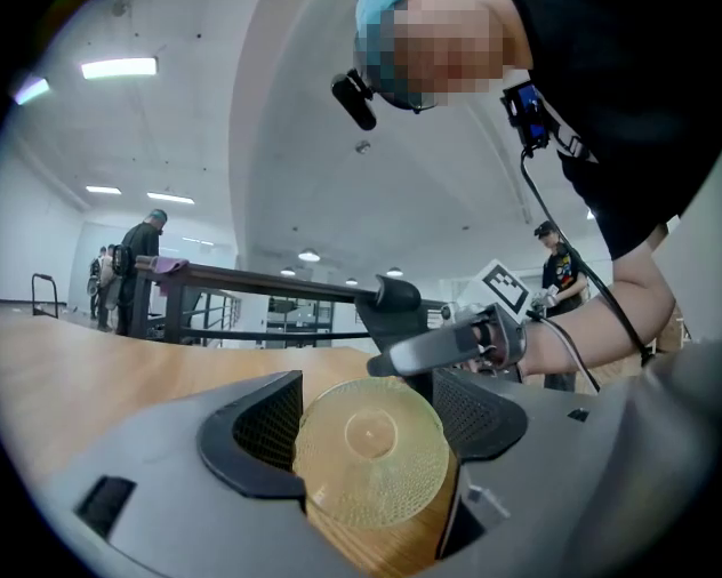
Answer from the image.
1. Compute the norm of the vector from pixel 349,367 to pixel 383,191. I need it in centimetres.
~355.8 cm
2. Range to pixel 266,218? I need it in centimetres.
It's 395.3 cm away.
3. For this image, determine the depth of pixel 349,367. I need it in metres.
0.444 m from the camera.
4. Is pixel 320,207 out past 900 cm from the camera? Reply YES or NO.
NO
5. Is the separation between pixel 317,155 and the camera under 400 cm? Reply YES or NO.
YES
